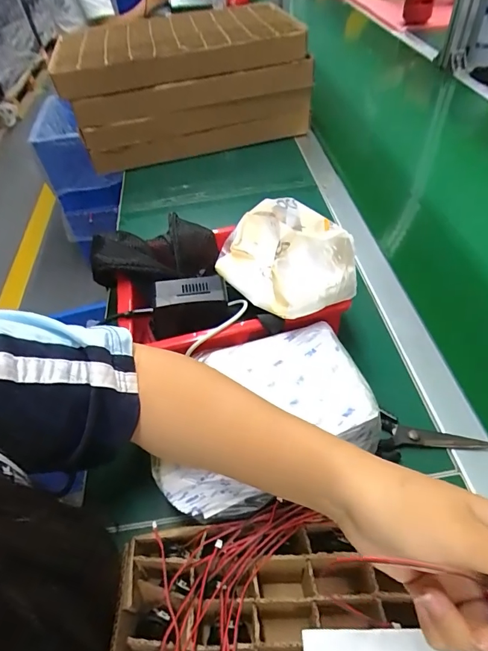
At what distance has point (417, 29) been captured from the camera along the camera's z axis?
139.8 cm

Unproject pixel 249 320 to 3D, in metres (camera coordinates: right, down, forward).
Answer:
(0.006, -0.005, 0.408)

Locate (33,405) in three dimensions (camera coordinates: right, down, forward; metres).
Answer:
(-0.137, 0.052, 0.263)

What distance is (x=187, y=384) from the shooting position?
31.3 centimetres

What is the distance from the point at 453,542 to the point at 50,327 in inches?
11.08

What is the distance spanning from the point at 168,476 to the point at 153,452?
22mm

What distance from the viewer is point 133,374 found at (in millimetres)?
317

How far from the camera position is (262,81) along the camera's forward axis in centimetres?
75.4

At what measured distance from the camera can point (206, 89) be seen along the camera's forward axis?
0.735m

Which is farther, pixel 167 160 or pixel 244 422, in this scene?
pixel 167 160

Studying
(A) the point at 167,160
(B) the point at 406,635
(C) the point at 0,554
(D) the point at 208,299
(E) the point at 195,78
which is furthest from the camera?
(A) the point at 167,160

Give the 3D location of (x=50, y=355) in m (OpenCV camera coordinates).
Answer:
(-0.133, 0.020, 0.277)

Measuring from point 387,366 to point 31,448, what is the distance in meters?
0.353

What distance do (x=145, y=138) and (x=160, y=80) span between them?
102 mm

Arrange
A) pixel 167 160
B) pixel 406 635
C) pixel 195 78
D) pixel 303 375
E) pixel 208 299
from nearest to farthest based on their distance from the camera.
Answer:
pixel 406 635 < pixel 303 375 < pixel 208 299 < pixel 195 78 < pixel 167 160

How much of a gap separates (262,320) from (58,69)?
1.989 ft

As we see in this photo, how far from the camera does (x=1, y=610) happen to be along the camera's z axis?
195 millimetres

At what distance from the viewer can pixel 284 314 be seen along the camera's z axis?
15.42 inches

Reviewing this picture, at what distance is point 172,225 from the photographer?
0.502 meters

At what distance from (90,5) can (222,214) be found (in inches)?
58.19

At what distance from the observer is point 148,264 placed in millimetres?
457

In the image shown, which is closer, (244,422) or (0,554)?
(0,554)

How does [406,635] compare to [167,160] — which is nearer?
[406,635]
